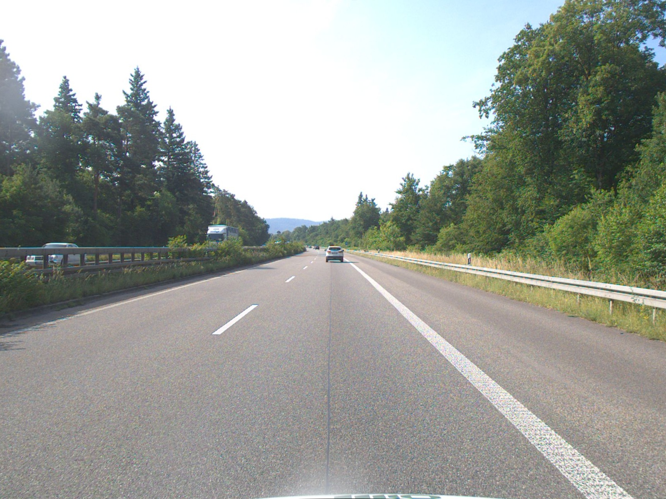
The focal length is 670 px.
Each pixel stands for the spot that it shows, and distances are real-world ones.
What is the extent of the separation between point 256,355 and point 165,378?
186 centimetres

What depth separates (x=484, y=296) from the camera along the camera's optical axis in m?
20.9

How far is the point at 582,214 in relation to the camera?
154 ft

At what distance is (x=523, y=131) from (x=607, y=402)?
5757cm

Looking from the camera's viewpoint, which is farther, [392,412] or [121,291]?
[121,291]

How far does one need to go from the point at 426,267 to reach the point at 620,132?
94.6ft

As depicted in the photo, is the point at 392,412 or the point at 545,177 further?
the point at 545,177

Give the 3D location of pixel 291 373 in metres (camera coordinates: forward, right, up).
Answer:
(8.14, -0.50, -1.42)

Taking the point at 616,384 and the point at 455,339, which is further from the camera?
the point at 455,339

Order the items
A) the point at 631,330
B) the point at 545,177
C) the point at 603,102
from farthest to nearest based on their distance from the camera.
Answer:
the point at 545,177
the point at 603,102
the point at 631,330

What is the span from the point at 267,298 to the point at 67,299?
5.41m

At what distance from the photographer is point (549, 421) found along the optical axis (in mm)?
5875

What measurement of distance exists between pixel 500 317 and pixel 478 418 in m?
8.81

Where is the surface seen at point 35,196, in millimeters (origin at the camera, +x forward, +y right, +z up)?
(72933, -31851, 5394)

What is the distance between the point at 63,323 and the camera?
13.1 meters

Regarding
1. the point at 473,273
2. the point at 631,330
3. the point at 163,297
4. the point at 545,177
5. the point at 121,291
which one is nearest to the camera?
the point at 631,330

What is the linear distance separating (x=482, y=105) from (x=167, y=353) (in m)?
57.8

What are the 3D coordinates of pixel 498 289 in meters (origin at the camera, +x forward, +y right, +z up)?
(23.02, 5.69, -1.32)

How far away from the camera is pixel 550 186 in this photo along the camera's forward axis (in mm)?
59958

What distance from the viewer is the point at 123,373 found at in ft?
26.6

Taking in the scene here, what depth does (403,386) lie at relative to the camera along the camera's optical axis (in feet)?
24.5

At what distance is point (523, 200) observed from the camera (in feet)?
204

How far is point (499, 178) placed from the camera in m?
65.3
